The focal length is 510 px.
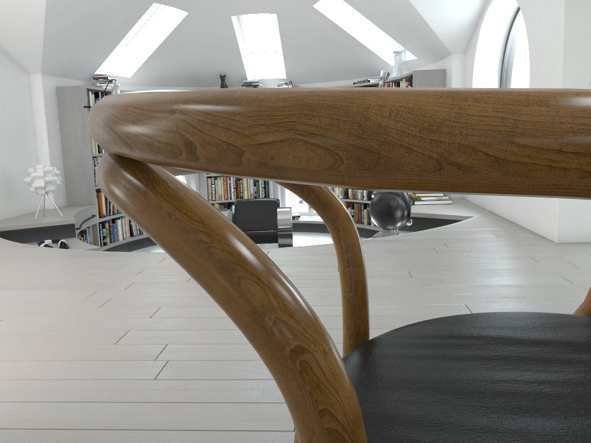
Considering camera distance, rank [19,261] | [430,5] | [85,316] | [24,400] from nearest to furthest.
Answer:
[24,400] < [85,316] < [19,261] < [430,5]

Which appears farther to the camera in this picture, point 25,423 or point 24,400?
point 24,400

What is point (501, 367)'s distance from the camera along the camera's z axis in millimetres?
452

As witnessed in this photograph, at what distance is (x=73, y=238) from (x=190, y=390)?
383cm

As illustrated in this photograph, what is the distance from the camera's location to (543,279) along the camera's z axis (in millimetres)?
2385

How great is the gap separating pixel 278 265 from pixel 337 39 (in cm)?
443

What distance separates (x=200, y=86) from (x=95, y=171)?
2.24 metres

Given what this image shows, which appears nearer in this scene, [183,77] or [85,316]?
[85,316]

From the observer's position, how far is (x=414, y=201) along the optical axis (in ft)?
16.4

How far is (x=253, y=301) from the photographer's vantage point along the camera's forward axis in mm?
216

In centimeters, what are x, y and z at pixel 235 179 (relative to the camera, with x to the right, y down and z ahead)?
(-88, -40, 752)

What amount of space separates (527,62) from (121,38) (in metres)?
23.0

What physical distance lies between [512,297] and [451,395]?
192cm

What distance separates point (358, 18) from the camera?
6.26m

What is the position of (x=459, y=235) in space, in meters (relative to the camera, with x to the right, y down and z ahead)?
(1.11, 0.20, 3.47)

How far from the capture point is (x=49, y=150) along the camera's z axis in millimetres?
5626

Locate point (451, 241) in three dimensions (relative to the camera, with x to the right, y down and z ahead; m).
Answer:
(1.00, 0.23, 3.28)

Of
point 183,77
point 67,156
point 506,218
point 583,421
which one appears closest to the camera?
point 583,421

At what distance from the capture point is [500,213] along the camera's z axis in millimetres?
4180

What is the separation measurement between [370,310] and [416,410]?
1702 mm

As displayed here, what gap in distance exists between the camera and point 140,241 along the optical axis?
676cm

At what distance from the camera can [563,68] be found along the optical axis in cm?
300

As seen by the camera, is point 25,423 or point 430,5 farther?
point 430,5
